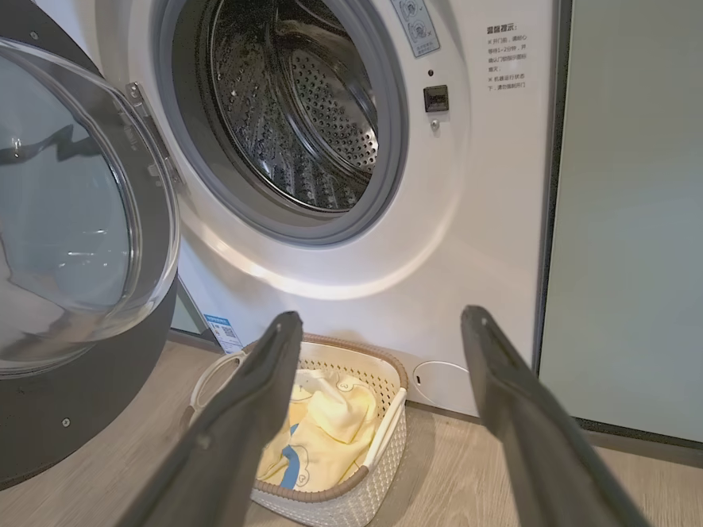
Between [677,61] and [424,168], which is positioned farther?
[424,168]

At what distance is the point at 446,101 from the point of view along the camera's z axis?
0.341 meters

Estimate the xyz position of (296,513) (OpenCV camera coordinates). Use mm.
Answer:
(-66, 303, 463)

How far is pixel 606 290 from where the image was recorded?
1.164 ft

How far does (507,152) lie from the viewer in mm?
325

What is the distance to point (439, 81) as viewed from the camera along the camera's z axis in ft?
1.102

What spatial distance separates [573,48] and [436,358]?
38.8 centimetres

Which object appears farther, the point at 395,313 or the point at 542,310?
the point at 395,313

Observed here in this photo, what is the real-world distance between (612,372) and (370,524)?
14.04 inches

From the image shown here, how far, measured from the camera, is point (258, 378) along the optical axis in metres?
0.076

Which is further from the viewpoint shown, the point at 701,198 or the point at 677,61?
the point at 701,198

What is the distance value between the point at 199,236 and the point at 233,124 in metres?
0.173

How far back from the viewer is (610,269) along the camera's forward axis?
34.1cm

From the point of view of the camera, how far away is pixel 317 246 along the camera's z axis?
0.533m

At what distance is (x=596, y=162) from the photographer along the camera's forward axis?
11.69 inches

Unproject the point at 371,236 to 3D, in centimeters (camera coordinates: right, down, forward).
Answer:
(2.4, -3.3, 47.5)

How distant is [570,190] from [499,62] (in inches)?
4.79

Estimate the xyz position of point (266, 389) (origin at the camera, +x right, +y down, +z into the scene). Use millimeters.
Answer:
(-16, 24, 75)

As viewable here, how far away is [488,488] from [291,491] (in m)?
0.267

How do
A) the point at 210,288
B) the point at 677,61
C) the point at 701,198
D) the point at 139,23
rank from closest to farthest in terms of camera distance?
1. the point at 677,61
2. the point at 701,198
3. the point at 139,23
4. the point at 210,288

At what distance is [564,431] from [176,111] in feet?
1.813

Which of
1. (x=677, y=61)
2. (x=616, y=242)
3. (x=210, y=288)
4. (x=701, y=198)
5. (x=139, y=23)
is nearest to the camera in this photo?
(x=677, y=61)

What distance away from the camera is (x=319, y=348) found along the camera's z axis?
0.614 meters
